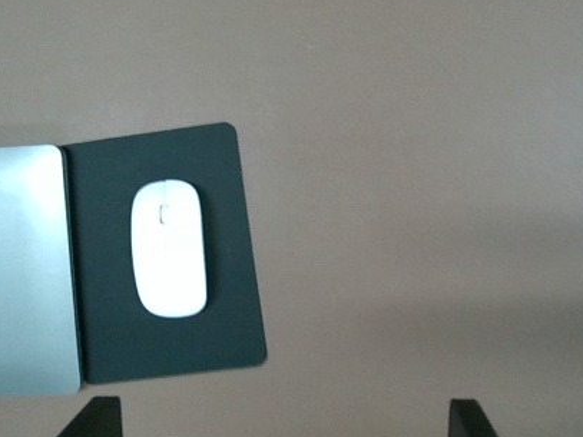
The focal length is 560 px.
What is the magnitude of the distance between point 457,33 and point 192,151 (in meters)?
0.240

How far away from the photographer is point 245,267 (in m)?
0.471

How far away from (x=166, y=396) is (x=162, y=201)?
0.554 feet

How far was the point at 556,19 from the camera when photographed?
0.441 meters

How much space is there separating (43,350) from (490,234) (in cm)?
39.0

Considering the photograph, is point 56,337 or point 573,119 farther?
point 56,337

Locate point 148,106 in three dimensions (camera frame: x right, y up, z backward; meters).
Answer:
(-0.120, 0.094, -0.472)

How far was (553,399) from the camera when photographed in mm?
459

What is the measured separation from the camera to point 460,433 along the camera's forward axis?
13.5 cm

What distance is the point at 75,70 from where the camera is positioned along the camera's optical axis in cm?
47.5

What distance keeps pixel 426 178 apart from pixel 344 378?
18.3 cm

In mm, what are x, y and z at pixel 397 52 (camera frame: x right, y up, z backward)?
(88, 137, -453)

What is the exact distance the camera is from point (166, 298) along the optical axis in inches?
18.47

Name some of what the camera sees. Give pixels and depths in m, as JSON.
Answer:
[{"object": "mouse", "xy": [169, 247], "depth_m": 0.465}]

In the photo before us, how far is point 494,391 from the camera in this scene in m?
0.462

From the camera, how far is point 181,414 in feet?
1.589
